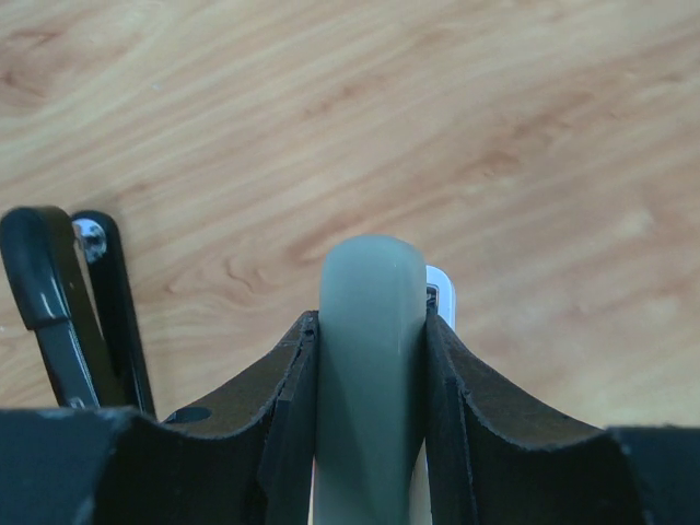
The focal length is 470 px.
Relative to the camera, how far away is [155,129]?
0.312m

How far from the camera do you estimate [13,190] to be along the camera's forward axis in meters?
0.319

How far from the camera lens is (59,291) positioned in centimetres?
25.1

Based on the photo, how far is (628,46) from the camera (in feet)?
0.925

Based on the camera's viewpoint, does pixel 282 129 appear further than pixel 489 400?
Yes

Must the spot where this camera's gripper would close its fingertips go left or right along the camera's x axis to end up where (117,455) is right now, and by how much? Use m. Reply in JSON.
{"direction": "left", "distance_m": 0.024}

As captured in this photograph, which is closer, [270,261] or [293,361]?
[293,361]

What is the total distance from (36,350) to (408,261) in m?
0.285

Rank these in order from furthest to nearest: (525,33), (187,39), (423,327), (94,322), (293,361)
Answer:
(187,39) > (525,33) > (94,322) > (423,327) > (293,361)

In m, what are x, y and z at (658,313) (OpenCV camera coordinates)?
(0.182, 0.030, 0.265)

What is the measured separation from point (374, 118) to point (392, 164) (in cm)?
3.2

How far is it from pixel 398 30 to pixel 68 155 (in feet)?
0.750

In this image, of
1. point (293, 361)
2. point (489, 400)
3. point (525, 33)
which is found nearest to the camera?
point (489, 400)

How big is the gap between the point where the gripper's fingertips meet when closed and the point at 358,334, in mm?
27

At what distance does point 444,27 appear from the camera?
296 millimetres

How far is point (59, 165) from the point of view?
0.317 m

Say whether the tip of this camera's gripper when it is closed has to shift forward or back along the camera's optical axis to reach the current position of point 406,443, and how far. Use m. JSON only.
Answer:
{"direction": "back", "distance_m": 0.030}

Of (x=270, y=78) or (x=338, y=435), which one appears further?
(x=270, y=78)

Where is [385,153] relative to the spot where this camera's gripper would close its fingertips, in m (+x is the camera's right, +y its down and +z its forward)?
(0.015, -0.086, 0.144)

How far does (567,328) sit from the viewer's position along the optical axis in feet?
0.888

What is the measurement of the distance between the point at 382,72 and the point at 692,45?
19.3cm

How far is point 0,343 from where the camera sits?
31.0cm

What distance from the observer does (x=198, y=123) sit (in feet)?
1.014

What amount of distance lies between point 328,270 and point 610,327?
0.214 metres

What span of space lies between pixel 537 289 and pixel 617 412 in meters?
0.084

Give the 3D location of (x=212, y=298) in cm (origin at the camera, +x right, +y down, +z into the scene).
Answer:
(-8.4, 2.2, 29.7)

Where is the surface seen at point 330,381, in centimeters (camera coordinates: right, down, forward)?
(-0.5, 3.1, 12.2)
